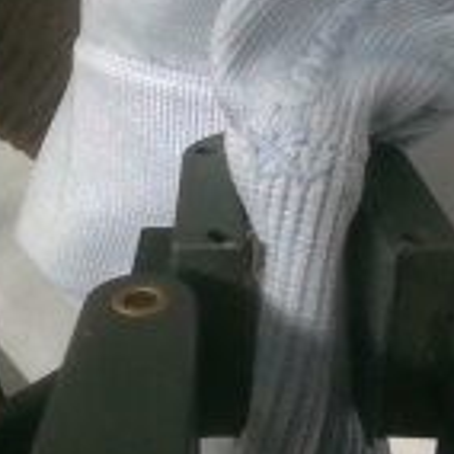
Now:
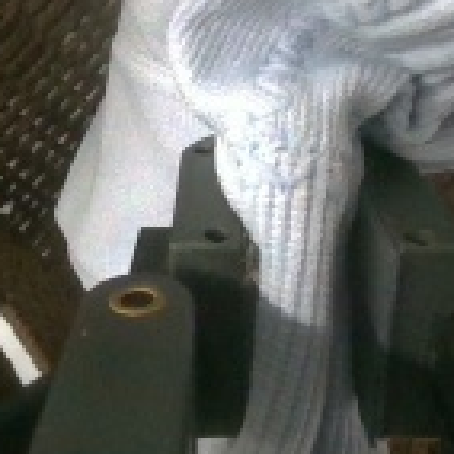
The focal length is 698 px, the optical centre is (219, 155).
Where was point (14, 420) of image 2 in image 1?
on the gripper
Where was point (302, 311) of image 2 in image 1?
moved
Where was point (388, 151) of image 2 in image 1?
on the gripper
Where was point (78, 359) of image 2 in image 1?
on the gripper
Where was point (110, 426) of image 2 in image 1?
on the gripper
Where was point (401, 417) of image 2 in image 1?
on the gripper
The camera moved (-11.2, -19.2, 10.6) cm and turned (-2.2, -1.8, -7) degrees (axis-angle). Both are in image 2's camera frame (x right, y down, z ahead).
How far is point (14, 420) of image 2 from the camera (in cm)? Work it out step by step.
In image 1: it moves with the camera, so can't triangulate
Estimated depth: about 6.7 cm
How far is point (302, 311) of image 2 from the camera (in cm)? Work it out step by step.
In image 1: it moved, so can't triangulate
Estimated depth: about 8.2 cm
